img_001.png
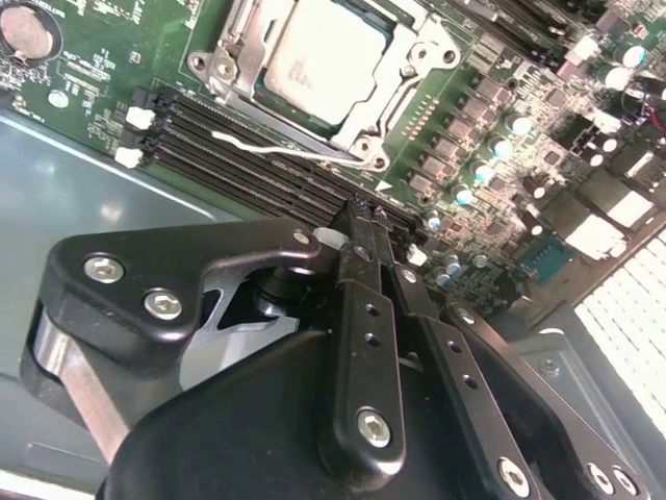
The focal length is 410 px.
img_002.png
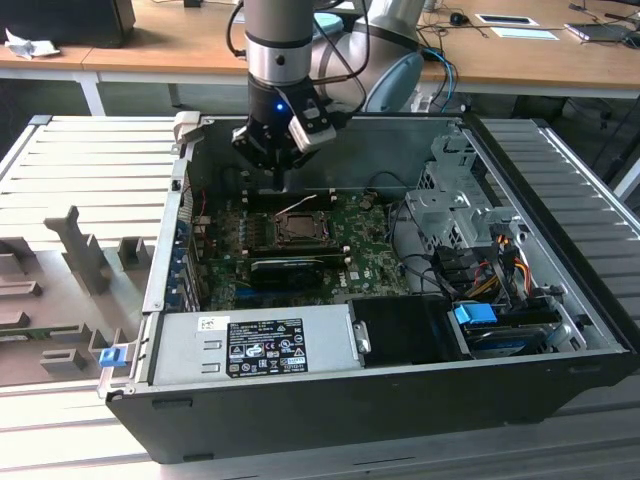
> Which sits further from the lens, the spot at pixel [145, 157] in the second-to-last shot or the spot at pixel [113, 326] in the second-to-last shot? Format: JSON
{"answer": "spot at pixel [145, 157] in the second-to-last shot"}
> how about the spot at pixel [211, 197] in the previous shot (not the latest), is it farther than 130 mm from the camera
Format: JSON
{"answer": true}
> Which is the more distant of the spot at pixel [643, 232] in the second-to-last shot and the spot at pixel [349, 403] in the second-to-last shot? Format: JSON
{"answer": "spot at pixel [643, 232] in the second-to-last shot"}
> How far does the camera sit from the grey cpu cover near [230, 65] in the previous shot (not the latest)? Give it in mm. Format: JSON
{"answer_mm": 174}
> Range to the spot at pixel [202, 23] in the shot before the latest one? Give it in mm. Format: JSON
{"answer_mm": 172}
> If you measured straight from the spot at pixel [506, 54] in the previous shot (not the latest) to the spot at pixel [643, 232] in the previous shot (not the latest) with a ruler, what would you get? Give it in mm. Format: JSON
{"answer_mm": 103}
